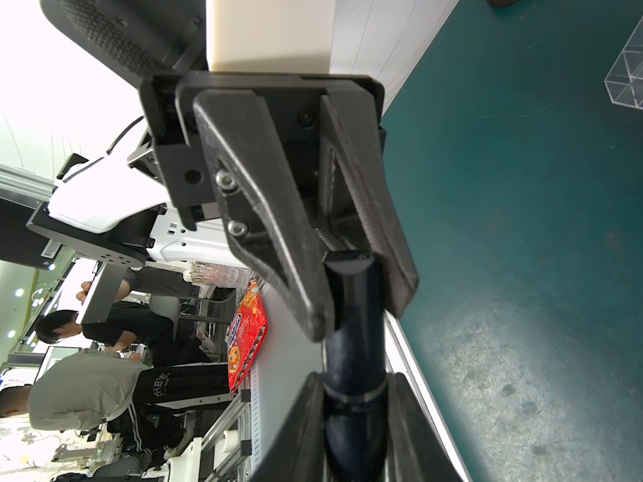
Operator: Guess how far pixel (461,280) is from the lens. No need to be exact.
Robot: It's about 35 cm away.
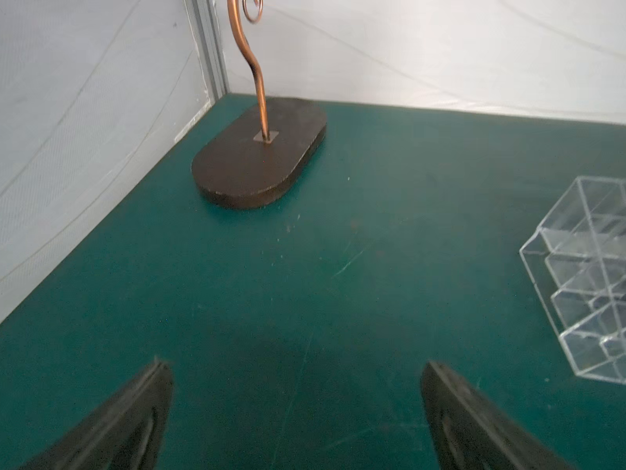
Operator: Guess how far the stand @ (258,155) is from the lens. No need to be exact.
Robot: It's about 29 cm away.
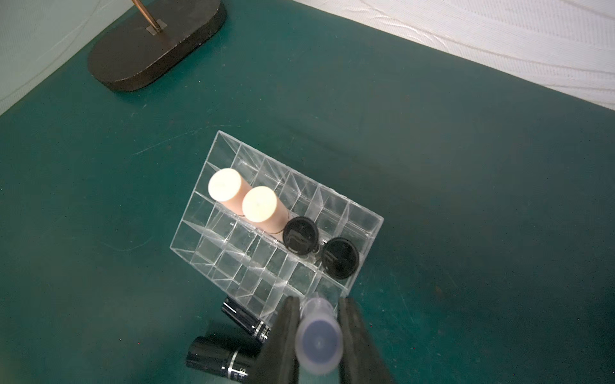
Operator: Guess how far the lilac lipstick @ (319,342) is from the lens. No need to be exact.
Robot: It's about 7 cm away.
